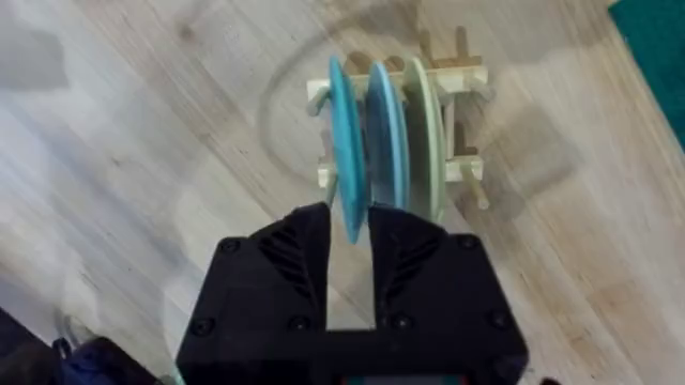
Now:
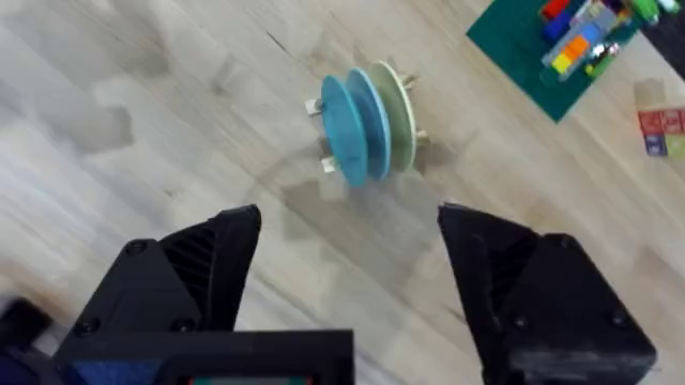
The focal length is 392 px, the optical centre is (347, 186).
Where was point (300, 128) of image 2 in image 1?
[297, 114]
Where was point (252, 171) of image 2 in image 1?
[224, 157]
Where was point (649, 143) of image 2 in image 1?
out of view
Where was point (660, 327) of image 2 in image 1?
out of view
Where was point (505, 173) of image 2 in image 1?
[588, 239]
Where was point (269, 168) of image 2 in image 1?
[247, 158]
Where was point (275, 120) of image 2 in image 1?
[264, 94]
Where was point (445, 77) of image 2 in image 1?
[546, 80]
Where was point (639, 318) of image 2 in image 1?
out of view
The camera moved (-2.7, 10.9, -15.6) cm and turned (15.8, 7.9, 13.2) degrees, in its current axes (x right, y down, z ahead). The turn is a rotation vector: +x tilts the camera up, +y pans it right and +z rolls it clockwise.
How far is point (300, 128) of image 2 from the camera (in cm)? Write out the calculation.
In image 1: (297, 114)
Lens distortion: small
Without the rotation = (297, 114) rotated by (-15.8, -7.9, -13.2) degrees = (238, 242)
Disparity in y = 242 - 128 = 114 px
Pixels from centre = 242 - 186 = 56 px
Depth = (focal length * move down - pixels from centre * move ahead) / disparity = (392 * 10.9 - 56 * (-15.6)) / 114 = (4272.8 - (-873.6)) / 114 = 5146.4 / 114 = 45.1 cm
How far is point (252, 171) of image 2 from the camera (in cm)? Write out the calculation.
In image 1: (224, 157)
Lens distortion: small
Without the rotation = (224, 157) rotated by (-15.8, -7.9, -13.2) degrees = (166, 305)
Disparity in y = 305 - 171 = 134 px
Pixels from centre = 305 - 186 = 119 px
Depth = (focal length * move down - pixels from centre * move ahead) / disparity = (392 * 10.9 - 119 * (-15.6)) / 134 = (4272.8 - (-1856.4)) / 134 = 6129.2 / 134 = 45.7 cm
